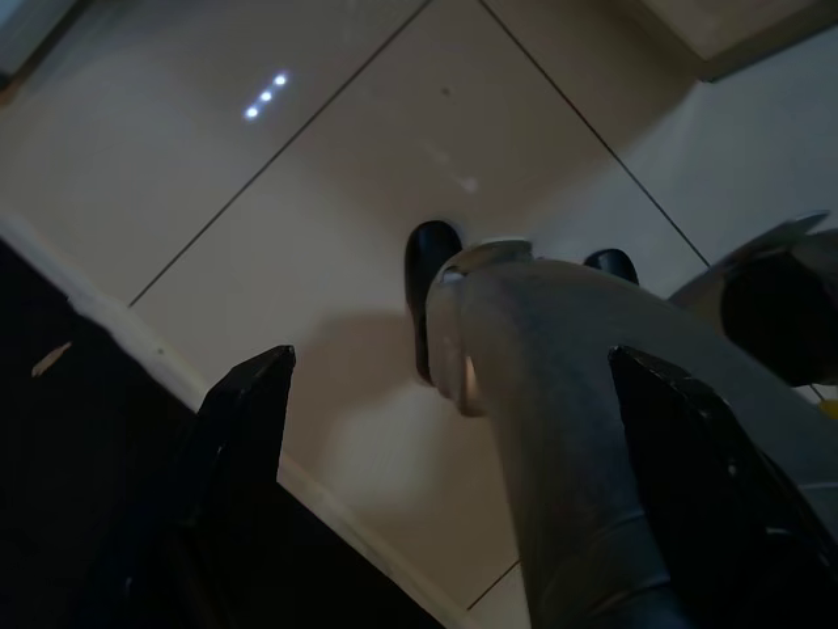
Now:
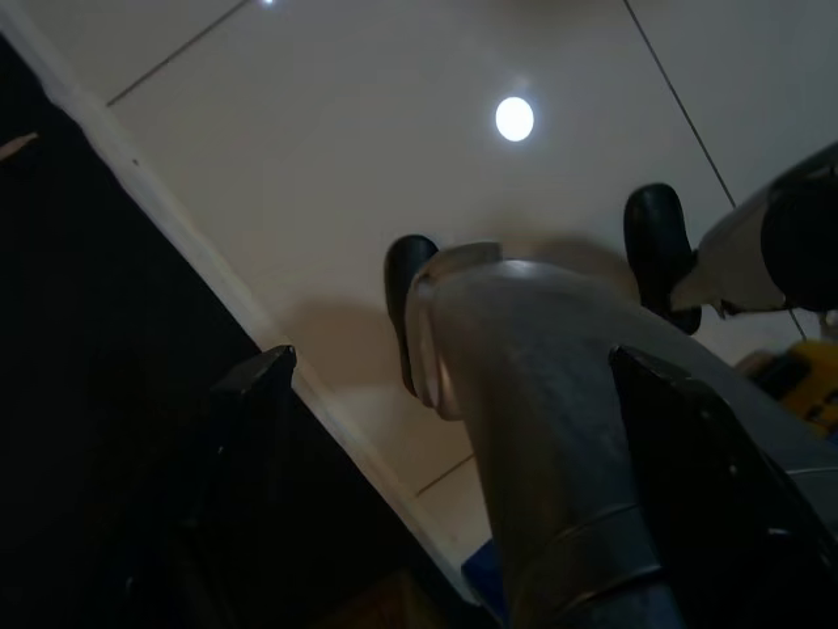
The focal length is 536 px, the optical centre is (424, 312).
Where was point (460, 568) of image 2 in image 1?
out of view
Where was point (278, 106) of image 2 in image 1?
[278, 277]
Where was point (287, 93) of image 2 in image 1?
[284, 264]
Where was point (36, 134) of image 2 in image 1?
[69, 343]
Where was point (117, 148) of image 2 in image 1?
[141, 342]
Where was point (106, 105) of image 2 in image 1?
[128, 306]
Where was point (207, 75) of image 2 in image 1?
[211, 262]
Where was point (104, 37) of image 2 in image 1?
[117, 249]
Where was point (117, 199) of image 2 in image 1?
[147, 387]
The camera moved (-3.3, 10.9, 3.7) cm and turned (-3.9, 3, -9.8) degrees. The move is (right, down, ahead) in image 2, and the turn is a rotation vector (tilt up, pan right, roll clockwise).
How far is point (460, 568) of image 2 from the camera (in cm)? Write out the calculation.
Match in image 1: out of view, so can't triangulate
Depth by eye ≈ 70.3 cm
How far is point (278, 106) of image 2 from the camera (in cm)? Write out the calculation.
Match in image 1: (278, 277)
Lens distortion: small
Without the rotation = (278, 277) rotated by (3.9, -3, 9.8) degrees = (258, 212)
Parallax in y = 212 - 106 = 106 px
Pixels from centre = 212 - 312 = -100 px
Depth = (focal length * move down - pixels from centre * move ahead) / parallax = (536 * 10.9 - (-100) * 3.7) / 106 = (5842.4 - (-370)) / 106 = 6212.4 / 106 = 58.6 cm
